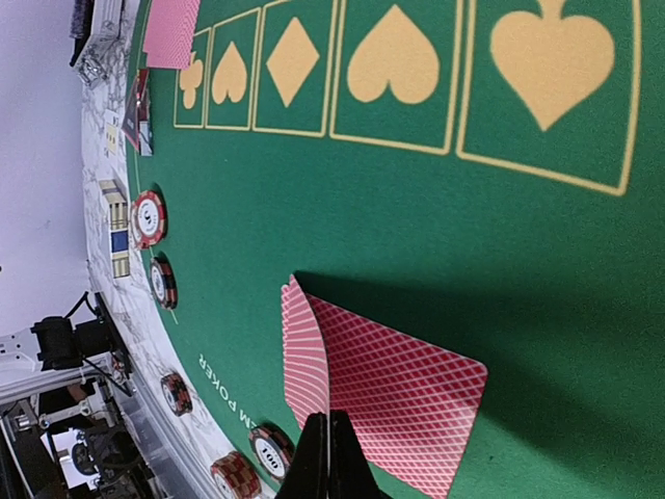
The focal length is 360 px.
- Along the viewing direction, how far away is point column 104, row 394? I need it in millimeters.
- 1152 millimeters
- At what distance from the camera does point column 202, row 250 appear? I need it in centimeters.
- 19.8 centimeters
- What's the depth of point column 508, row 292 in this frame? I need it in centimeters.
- 8.1 centimeters
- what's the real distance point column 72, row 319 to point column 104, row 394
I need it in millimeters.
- 671 millimeters
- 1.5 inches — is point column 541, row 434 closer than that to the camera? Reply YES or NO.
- NO
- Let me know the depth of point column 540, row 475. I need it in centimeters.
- 7.7 centimeters
